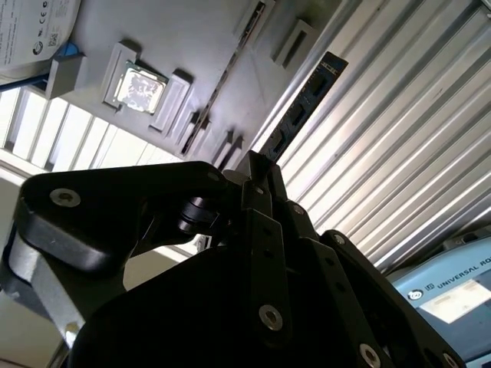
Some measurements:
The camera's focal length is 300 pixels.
* **sensor-to-square silvery processor chip near column 140, row 88 distance:** 0.253 m
* **width (the square silvery processor chip near column 140, row 88):** 0.035 m
